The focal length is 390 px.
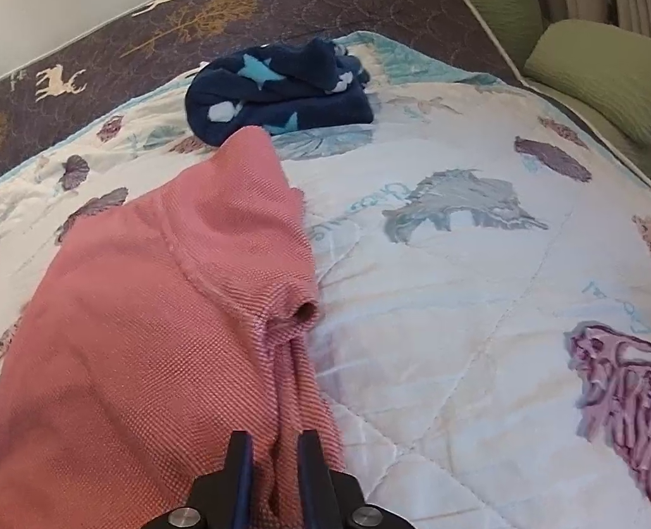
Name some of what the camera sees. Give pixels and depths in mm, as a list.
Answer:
- navy star-patterned blanket (279, 94): 403 mm

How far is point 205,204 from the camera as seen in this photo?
0.221m

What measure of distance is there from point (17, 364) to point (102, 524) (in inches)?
4.94

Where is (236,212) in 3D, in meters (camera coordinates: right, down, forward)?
(-0.047, -0.029, 0.210)

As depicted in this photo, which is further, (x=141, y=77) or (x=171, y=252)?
(x=141, y=77)

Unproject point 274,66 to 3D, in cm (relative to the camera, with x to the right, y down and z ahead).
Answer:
(-4.7, -21.5, 38.0)

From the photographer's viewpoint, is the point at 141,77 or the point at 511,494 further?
the point at 141,77

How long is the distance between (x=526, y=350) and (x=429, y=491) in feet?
0.251

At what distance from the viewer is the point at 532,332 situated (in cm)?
16.0

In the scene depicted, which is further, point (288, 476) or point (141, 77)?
point (141, 77)

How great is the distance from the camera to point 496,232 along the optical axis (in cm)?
22.8

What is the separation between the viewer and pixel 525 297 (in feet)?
0.590

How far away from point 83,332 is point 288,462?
129 millimetres

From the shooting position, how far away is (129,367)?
0.469ft

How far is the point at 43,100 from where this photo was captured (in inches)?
39.23

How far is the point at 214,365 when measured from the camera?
0.138 m

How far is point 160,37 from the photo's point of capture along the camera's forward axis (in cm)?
98.6

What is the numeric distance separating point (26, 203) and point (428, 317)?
1064mm
